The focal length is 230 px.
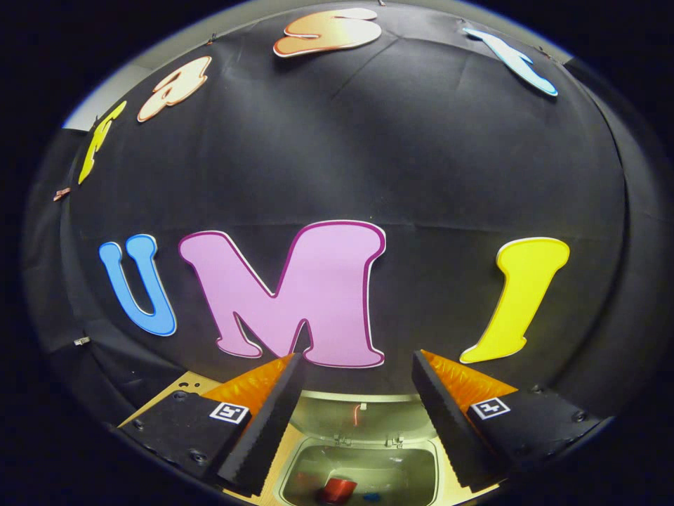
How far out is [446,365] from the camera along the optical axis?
10.7 centimetres

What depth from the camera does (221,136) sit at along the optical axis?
270 mm

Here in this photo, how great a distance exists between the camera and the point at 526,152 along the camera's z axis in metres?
0.209

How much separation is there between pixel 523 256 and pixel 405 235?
19.7 centimetres

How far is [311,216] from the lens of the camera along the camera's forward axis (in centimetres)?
29.4

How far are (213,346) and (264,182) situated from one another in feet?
1.396

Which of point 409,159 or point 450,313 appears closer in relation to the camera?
point 409,159

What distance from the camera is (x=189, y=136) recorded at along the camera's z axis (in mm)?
272

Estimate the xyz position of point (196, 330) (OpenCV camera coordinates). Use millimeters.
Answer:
(-327, 195, 412)

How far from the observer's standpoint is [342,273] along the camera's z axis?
1.022 ft

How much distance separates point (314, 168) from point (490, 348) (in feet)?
1.531

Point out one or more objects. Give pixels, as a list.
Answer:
- red pop can (338, 488)

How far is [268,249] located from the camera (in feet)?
1.039

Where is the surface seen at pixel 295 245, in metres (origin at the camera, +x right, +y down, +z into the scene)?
(-0.058, -0.012, 0.308)

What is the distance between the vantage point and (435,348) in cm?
34.1

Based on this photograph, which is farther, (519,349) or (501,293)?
(519,349)

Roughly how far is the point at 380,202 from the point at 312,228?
0.313 feet

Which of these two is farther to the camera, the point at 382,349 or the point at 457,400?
the point at 382,349
